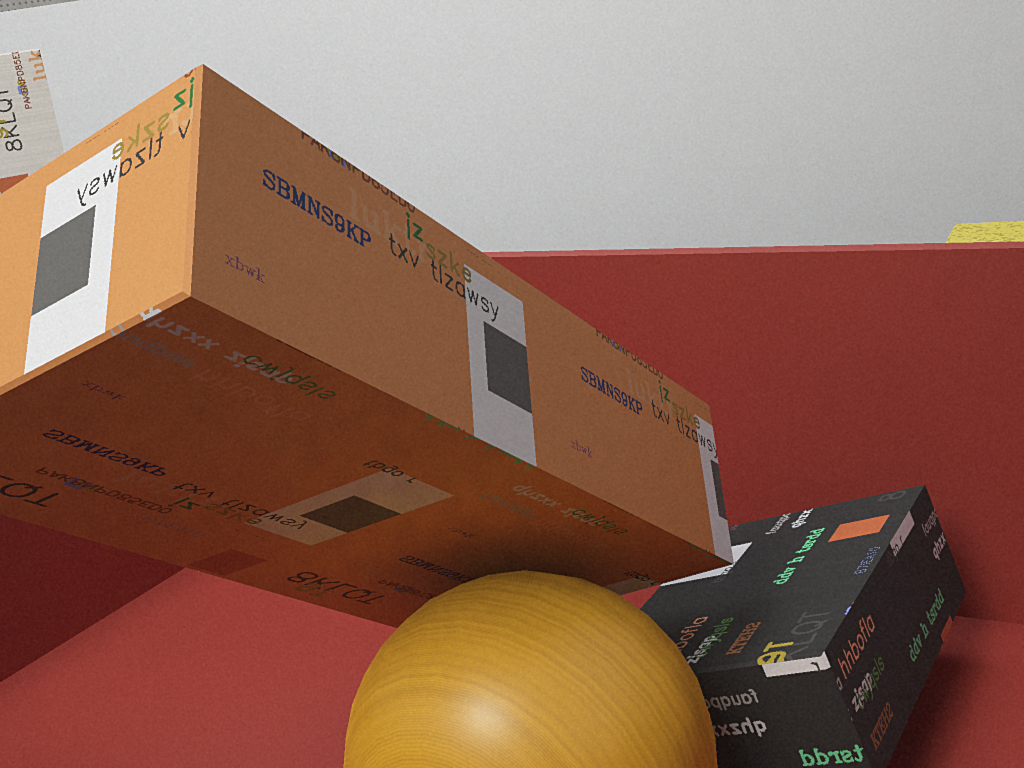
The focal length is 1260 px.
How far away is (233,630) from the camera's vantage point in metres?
0.45

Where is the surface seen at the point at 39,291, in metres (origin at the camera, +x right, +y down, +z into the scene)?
(-0.075, -0.015, 0.200)

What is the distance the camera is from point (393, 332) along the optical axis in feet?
0.70

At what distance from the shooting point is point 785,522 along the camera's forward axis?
377mm

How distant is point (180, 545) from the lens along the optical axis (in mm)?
263

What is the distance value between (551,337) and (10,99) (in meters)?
0.51

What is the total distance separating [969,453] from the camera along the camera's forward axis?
374mm

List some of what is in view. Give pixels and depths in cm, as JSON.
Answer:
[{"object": "box", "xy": [319, 379], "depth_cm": 20.1}]

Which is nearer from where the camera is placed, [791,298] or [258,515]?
[258,515]

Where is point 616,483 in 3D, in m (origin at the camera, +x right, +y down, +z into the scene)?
(0.022, 0.021, 0.263)

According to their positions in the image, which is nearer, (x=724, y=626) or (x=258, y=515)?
(x=258, y=515)

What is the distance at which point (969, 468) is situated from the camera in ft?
1.23

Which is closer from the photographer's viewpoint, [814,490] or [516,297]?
[516,297]

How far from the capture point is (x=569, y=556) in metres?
0.29

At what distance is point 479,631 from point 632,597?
7.23 inches

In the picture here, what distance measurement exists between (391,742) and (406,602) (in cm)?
5.7

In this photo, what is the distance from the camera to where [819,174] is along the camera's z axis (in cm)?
94.9

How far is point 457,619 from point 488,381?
0.06 m
